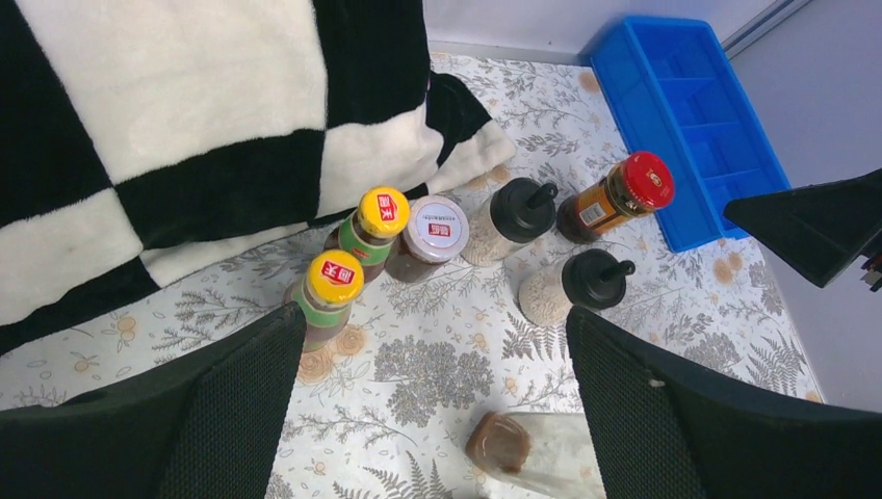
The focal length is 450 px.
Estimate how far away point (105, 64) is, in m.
0.230
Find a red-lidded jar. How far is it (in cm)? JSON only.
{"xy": [632, 192], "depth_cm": 46.2}
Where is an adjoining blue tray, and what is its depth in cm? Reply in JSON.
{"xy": [721, 140], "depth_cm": 72.8}
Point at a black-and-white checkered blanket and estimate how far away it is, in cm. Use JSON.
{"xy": [209, 119], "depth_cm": 28.0}
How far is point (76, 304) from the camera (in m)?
0.352
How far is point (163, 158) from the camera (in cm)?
27.8
